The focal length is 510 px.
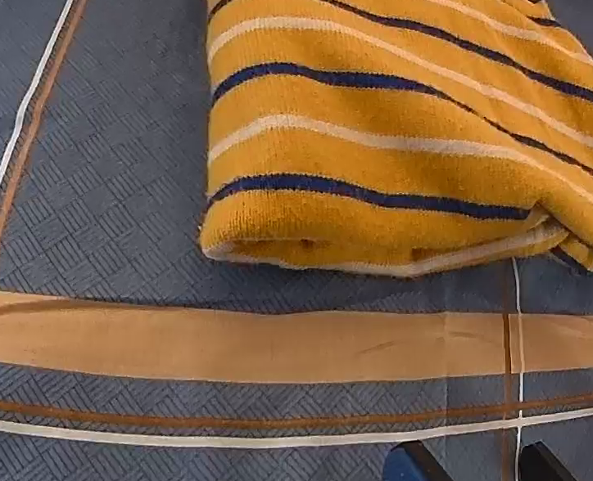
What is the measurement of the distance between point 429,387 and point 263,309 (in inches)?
2.68

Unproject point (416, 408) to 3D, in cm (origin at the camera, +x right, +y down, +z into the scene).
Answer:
(4.5, 5.8, 17.1)

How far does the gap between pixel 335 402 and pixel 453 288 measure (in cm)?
7.1

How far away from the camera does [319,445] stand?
15.4cm

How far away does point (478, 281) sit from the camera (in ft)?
0.671

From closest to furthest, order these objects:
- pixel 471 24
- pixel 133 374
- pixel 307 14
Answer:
pixel 133 374
pixel 307 14
pixel 471 24

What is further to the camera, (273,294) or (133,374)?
(273,294)

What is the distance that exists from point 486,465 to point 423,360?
0.157ft

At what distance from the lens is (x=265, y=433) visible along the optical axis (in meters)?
0.152

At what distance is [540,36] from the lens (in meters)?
0.206

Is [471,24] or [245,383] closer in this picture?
[245,383]

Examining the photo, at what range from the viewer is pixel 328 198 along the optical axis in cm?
15.5

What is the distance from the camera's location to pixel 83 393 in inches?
5.52

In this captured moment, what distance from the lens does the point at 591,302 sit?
0.728 ft

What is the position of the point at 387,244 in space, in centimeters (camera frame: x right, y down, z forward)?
(3.1, 0.1, 16.7)

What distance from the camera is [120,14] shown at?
222mm

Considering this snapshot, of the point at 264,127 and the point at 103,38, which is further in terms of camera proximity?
the point at 103,38

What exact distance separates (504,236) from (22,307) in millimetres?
175

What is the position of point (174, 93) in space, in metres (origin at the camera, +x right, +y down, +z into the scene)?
(-0.050, -0.064, 0.206)

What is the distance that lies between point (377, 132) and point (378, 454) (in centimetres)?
10.9

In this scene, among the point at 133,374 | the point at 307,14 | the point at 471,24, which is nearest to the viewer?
the point at 133,374

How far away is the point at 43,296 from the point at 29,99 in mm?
93

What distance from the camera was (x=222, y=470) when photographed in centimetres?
14.1
